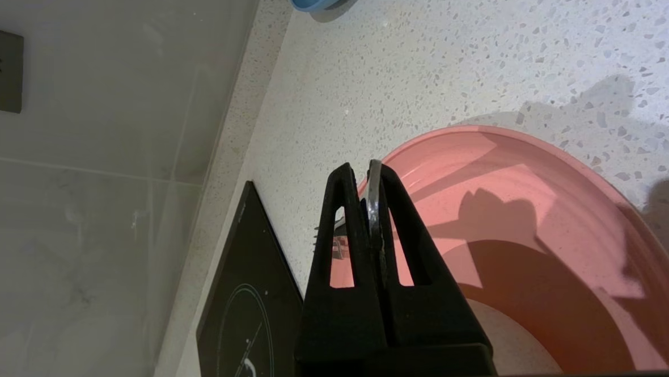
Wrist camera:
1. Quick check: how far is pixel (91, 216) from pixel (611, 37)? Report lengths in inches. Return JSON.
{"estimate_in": 23.3}
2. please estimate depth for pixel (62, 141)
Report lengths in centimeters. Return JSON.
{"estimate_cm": 45.0}
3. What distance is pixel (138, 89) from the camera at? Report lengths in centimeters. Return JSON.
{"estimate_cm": 45.6}
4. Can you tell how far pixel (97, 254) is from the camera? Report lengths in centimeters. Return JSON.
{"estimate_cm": 54.7}
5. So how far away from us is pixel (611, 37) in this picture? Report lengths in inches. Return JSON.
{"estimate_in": 6.0}
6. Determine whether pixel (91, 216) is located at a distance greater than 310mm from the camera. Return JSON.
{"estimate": true}
